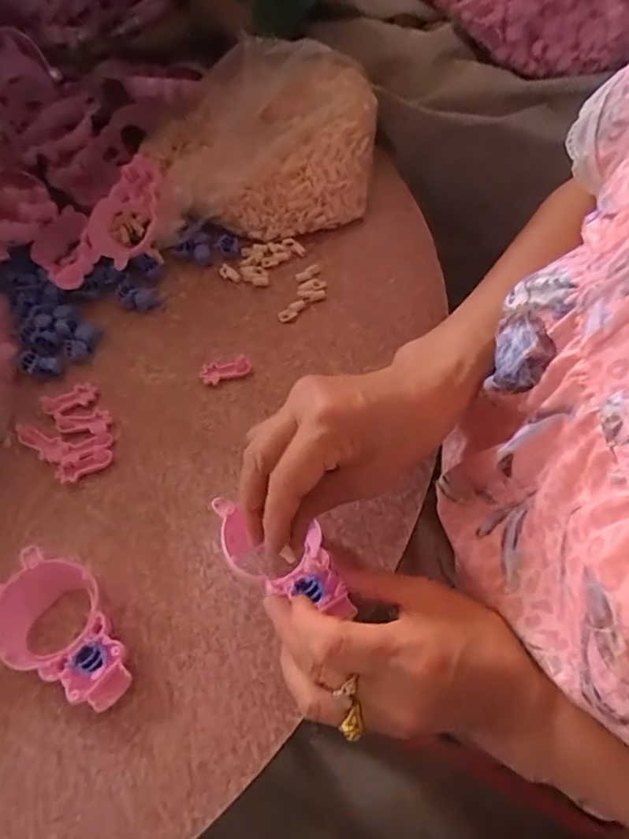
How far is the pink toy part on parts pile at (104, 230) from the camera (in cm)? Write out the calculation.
Edges: (157, 165), (64, 289)
Real span ≈ 13.8 cm
Apparent span = sqrt((157 - 64)^2 + (289 - 165)^2) = 155 px
Focal length ≈ 510 px
Depth = focal length * real span / apparent span = 510 * 13.8 / 155 = 45.4 cm
